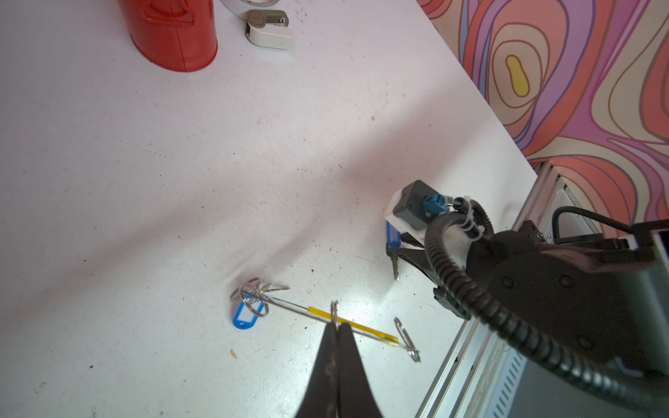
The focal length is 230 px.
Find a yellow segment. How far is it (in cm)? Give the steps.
Location: (516, 73)
Opposite edges: (512, 55), (523, 96)
Apparent size = √((523 - 512)² + (96 - 55)²) = 42 px
Actual size ≈ 9.2 cm
Depth = focal length × actual size / apparent size = 230 × 9.2 / 42 = 50.4 cm
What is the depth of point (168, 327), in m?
0.223
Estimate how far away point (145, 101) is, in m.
0.263
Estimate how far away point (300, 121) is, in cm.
33.5
